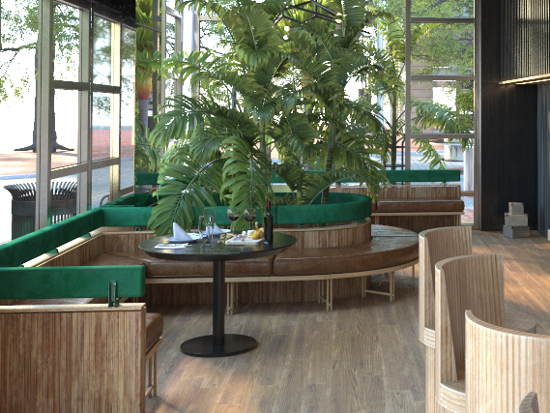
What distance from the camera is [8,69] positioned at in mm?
6227

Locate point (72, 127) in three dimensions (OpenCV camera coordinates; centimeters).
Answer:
(-168, -69, 764)

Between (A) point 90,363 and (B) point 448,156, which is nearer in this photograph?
(A) point 90,363

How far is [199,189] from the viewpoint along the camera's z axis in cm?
784

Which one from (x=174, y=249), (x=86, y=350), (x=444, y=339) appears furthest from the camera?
(x=174, y=249)

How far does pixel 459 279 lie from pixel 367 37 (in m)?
8.83

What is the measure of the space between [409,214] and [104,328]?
6892 millimetres

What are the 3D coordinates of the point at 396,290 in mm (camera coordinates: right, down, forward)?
(1138, 787, 8125)

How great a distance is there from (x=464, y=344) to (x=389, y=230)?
17.5ft

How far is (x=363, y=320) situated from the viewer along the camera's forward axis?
7065mm

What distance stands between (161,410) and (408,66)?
755 centimetres

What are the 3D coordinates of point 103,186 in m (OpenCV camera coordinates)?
(-1.47, -0.20, 7.96)

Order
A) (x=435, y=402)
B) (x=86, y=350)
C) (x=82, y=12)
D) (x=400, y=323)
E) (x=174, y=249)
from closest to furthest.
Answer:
1. (x=435, y=402)
2. (x=86, y=350)
3. (x=174, y=249)
4. (x=400, y=323)
5. (x=82, y=12)

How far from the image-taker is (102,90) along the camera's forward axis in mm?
7871

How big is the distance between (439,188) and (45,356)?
7.61 m

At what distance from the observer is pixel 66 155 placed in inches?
295

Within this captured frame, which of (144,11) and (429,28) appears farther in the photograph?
(429,28)

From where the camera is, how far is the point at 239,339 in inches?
259

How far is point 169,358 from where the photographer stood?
20.6ft

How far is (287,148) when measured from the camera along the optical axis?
903 centimetres

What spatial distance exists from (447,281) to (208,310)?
455cm

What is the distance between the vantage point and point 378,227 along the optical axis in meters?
8.90

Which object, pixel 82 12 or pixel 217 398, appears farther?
pixel 82 12
